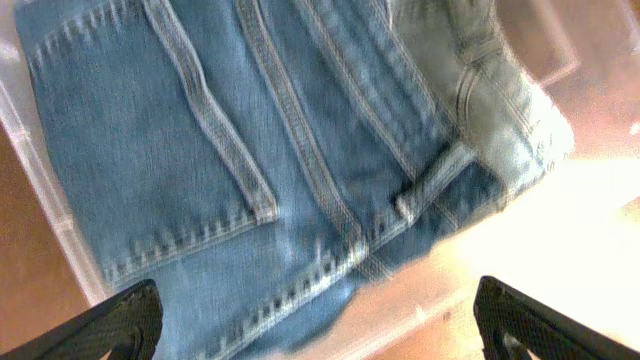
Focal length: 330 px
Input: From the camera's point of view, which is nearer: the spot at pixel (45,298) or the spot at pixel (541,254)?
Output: the spot at pixel (45,298)
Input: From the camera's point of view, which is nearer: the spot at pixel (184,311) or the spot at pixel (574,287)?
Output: the spot at pixel (184,311)
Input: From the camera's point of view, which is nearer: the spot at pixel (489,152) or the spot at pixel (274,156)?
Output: the spot at pixel (274,156)
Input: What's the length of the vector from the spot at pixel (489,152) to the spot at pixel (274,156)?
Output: 0.16 meters
